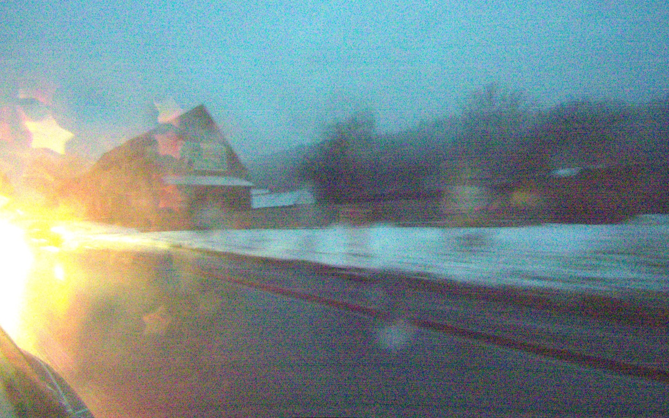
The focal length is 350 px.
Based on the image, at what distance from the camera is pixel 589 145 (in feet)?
103

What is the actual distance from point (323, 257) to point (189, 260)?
4167 millimetres

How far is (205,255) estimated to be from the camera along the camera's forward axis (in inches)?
422

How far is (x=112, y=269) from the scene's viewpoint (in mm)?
9513

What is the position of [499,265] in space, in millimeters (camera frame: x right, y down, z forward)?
(3196, 1057, 6513)

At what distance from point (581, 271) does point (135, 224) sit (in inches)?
1449

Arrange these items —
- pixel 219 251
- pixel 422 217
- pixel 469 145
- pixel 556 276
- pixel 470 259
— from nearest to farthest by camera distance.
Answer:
pixel 556 276
pixel 470 259
pixel 469 145
pixel 219 251
pixel 422 217

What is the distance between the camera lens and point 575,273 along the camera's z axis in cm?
550

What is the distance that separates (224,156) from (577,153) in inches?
1288

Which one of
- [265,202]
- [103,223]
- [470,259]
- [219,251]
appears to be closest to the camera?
[470,259]

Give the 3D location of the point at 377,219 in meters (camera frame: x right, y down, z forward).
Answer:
(2.56, 0.59, 18.38)

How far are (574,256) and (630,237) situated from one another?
4.07 meters

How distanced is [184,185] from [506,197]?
37.5 metres

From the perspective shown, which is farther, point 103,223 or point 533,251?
point 103,223

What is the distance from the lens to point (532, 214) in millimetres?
14304

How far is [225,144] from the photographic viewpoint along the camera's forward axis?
36.1 metres

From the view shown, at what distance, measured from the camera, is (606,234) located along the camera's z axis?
1051cm

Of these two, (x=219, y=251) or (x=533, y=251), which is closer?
(x=533, y=251)

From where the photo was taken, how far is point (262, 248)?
1076 cm

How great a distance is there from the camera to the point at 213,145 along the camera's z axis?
35213 mm

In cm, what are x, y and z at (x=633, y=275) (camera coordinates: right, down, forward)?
(459, 99, 523)

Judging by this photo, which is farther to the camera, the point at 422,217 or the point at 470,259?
the point at 422,217

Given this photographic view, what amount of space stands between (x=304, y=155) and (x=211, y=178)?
9.75 meters
